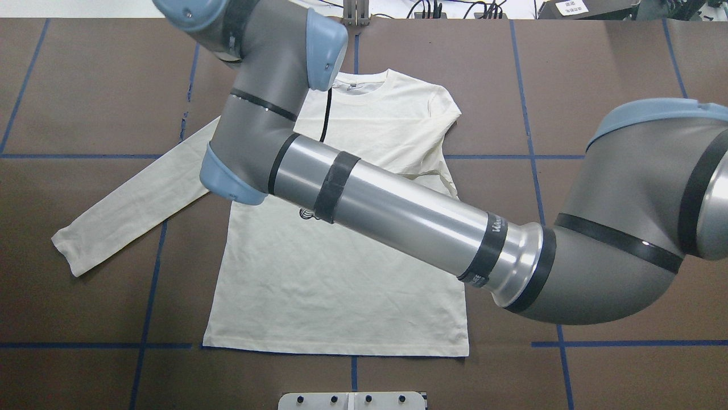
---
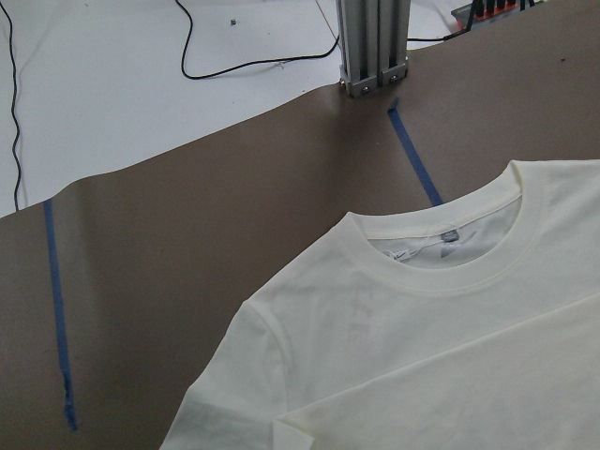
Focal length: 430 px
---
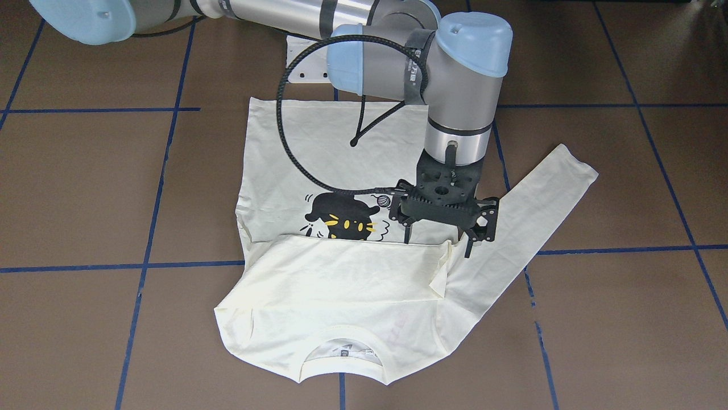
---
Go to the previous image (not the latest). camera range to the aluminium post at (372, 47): 41.8 cm
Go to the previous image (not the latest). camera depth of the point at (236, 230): 44.6 cm
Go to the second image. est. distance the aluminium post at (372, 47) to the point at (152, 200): 28.0 cm
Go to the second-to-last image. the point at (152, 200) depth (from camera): 47.7 cm
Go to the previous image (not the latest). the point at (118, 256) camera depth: 45.9 cm
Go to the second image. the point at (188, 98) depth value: 65.4 cm
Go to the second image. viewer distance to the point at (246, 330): 40.3 cm
